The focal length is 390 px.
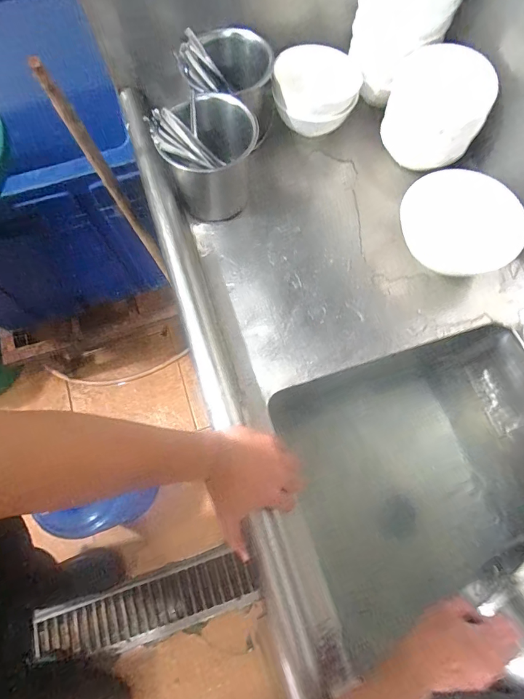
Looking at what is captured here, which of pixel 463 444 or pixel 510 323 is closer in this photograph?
pixel 510 323

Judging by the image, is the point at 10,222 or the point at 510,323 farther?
the point at 10,222

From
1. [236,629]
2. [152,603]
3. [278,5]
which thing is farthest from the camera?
[152,603]

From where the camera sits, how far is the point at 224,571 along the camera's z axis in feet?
4.14

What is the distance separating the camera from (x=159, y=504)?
123.1 centimetres

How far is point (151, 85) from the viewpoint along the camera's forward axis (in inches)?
26.36

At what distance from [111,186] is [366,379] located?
1.826 feet

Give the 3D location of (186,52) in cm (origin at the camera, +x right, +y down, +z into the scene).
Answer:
(-11.8, -46.6, 60.5)

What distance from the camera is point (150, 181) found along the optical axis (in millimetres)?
597

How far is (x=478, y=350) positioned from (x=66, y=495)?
66.6 centimetres

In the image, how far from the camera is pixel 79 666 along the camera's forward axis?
1.07m

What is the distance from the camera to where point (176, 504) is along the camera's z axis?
123.8cm

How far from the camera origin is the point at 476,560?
2.113ft

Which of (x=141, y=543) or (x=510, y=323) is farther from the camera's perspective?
(x=141, y=543)

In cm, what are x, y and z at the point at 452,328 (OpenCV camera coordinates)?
(29.4, -3.3, 59.5)

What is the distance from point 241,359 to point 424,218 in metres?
0.35

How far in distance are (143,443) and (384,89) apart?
67.8 cm

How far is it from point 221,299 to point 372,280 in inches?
9.72

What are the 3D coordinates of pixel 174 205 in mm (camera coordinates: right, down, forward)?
(-146, -241, 645)

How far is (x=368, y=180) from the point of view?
0.69 metres

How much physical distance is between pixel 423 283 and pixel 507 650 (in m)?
0.48

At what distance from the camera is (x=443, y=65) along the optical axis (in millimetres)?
588

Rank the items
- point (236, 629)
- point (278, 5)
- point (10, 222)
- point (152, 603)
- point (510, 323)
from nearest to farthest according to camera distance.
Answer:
point (510, 323)
point (278, 5)
point (10, 222)
point (236, 629)
point (152, 603)
